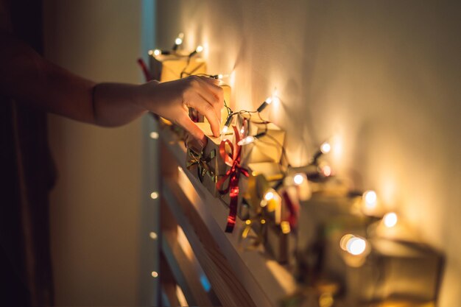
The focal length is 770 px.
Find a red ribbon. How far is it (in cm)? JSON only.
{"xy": [233, 177], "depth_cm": 98.6}
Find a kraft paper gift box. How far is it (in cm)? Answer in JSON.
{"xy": [395, 273], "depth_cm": 72.8}
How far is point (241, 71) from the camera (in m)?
1.16
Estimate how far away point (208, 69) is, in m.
1.35
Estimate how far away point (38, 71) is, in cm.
126.1
